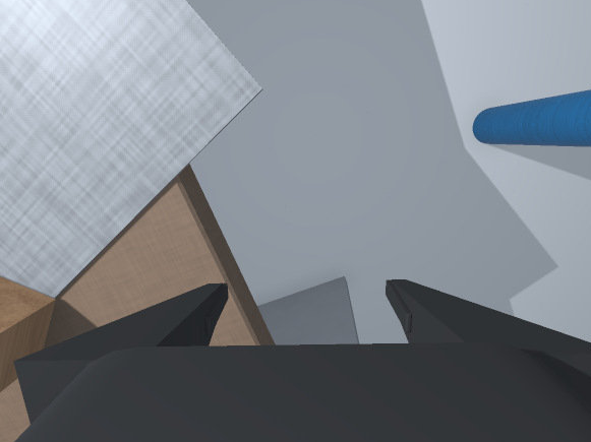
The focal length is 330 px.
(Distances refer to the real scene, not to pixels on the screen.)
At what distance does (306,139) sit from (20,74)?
73.9cm

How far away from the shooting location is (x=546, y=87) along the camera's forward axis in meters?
0.811

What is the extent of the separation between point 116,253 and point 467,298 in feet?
3.261

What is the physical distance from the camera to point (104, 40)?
0.167 m

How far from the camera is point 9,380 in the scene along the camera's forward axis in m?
0.194

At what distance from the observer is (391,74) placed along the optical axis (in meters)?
0.827

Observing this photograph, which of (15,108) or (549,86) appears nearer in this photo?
(15,108)

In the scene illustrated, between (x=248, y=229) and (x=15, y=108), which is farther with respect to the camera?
(x=248, y=229)

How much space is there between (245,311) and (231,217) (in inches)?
29.79

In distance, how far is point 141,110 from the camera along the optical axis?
0.175 metres

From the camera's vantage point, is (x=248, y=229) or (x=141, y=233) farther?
(x=248, y=229)

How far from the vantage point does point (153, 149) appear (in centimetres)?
18.0

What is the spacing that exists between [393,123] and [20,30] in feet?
2.646

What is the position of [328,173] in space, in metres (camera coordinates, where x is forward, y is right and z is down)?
(0.896, 0.088, -0.130)

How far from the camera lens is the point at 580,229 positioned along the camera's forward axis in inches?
35.00

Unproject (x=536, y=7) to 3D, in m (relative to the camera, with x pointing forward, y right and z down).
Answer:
(0.772, 0.564, -0.500)

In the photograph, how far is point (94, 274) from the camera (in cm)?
20.4
